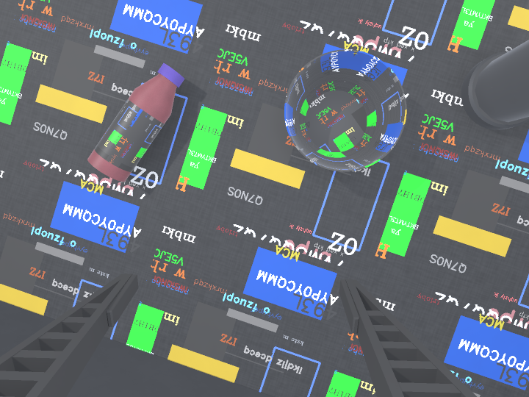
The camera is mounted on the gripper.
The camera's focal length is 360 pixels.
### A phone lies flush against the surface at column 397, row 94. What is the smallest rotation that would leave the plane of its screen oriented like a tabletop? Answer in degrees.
approx. 77 degrees

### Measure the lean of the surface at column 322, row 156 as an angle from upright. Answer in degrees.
approx. 26 degrees

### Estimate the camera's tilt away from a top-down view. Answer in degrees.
approx. 4 degrees

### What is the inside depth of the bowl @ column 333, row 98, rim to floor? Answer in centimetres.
approx. 6.5 cm

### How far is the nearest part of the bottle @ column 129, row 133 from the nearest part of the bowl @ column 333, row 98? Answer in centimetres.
approx. 13.3 cm

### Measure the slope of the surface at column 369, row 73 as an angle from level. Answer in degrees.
approx. 70 degrees

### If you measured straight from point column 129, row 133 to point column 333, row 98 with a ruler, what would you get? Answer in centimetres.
approx. 25.2 cm

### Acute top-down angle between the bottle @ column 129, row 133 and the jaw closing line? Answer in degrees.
approx. 56 degrees

